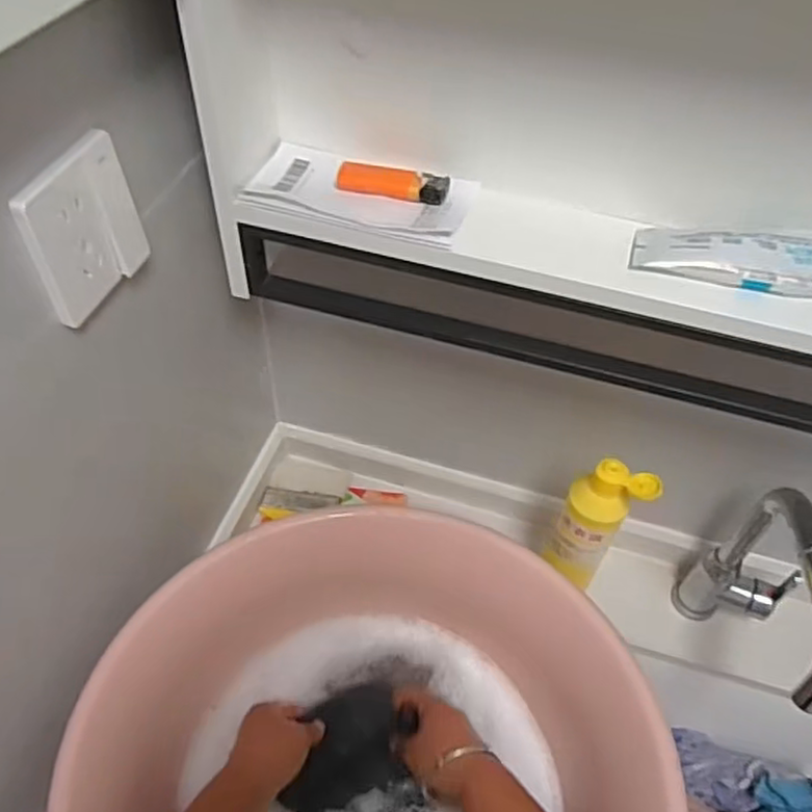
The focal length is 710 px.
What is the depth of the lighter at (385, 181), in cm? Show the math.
Endpoints: (336, 174), (449, 192)
True size ~ 8.3 cm
Size in the image = sqrt((449 - 336)**2 + (192 - 174)**2) = 114 px
Distance = focal length * true size / size in the image = 710 * 8.3 / 114 = 51.7 cm
